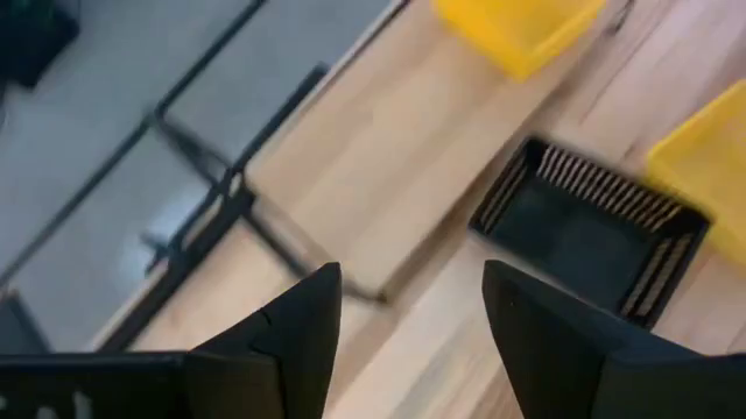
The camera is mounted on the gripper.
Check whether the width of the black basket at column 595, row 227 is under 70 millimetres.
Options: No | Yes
No
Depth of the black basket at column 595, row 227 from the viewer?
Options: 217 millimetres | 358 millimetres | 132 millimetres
358 millimetres
